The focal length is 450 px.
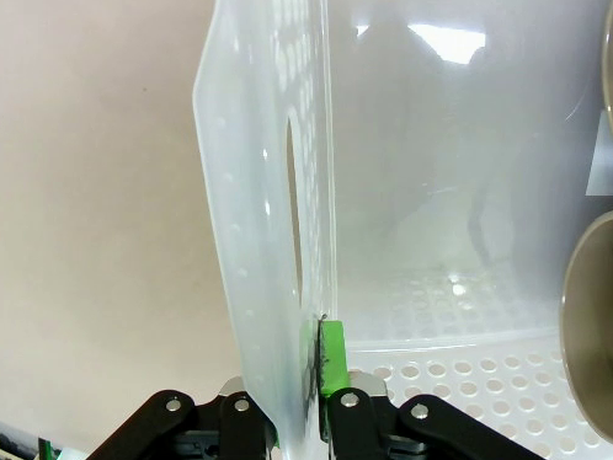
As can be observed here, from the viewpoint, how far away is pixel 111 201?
195 mm

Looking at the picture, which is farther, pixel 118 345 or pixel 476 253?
pixel 118 345

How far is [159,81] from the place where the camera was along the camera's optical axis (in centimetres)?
16.4

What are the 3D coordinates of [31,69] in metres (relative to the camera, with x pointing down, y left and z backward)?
(-0.072, 0.124, -0.165)

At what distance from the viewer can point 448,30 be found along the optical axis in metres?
0.144

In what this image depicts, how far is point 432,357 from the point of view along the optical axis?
21.2 centimetres

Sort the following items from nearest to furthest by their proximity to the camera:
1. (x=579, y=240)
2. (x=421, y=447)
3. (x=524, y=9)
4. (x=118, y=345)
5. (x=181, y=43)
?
(x=421, y=447)
(x=524, y=9)
(x=181, y=43)
(x=579, y=240)
(x=118, y=345)

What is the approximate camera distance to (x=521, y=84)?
152 millimetres

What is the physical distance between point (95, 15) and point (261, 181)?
0.436ft

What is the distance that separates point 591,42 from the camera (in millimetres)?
138

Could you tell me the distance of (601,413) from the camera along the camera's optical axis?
0.153m

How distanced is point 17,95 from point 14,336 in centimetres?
18.2

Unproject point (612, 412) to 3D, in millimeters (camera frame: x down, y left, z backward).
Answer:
(81, -134, -151)

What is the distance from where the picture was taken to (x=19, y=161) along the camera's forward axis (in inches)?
7.48

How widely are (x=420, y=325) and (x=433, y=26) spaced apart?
0.452ft

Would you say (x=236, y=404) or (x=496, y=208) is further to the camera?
(x=496, y=208)

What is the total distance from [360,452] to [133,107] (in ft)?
0.502

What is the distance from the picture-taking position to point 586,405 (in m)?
0.159

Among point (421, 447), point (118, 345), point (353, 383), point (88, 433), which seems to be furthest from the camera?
point (88, 433)

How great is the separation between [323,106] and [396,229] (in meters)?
0.062

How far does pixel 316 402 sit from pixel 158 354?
15.4 cm

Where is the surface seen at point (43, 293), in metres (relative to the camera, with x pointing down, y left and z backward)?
(0.039, 0.157, -0.234)

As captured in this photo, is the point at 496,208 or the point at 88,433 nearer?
the point at 496,208
